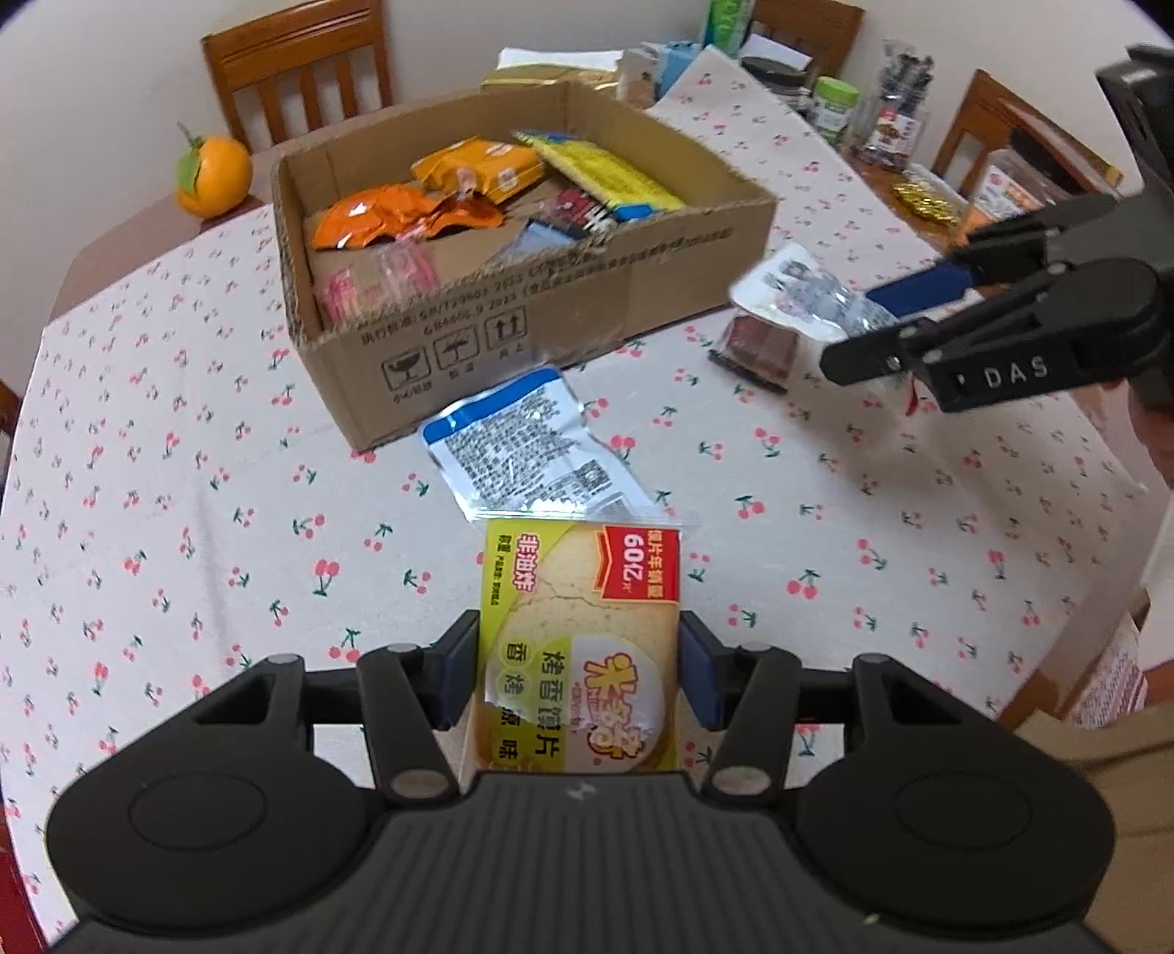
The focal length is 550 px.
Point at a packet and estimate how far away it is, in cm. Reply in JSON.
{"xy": [511, 448], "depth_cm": 24.4}
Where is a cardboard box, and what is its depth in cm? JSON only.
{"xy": [564, 306], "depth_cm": 24.2}
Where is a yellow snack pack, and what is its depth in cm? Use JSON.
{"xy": [495, 170], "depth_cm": 32.3}
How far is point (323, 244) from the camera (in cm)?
30.7
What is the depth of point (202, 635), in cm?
20.1
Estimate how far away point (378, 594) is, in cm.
21.9
